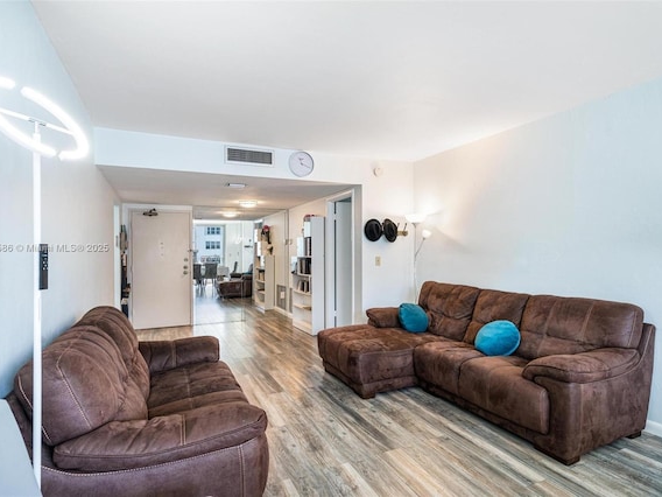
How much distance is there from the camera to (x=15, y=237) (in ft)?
4.82

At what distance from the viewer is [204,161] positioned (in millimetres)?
3770

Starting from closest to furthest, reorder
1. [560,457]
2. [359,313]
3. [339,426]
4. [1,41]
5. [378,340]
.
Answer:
[1,41], [560,457], [339,426], [378,340], [359,313]

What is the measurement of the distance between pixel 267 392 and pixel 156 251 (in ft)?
13.7

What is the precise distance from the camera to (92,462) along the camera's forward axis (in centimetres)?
135

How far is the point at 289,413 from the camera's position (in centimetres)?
292

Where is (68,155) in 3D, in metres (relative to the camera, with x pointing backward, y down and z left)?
(-1.18, -0.30, 0.84)

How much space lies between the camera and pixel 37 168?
1147 mm

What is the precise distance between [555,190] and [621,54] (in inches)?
46.0

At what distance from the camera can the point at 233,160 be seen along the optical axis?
3.86m

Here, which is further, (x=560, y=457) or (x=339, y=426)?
(x=339, y=426)

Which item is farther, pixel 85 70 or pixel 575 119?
pixel 575 119

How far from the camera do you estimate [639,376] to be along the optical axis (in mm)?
2382

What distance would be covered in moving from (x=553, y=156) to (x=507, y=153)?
465 mm

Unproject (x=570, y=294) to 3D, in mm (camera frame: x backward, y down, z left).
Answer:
(-2984, 375, -1950)

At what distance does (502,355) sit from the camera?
9.75 ft

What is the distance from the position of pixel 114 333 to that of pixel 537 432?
2.65 metres

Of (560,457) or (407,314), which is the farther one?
(407,314)

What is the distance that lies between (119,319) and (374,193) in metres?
3.13

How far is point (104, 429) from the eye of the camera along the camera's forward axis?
4.70ft

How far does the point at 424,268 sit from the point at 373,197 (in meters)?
1.10

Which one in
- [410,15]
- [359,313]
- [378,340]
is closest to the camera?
[410,15]

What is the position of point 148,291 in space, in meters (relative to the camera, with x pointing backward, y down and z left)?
(-6.36, 0.74, 3.15)
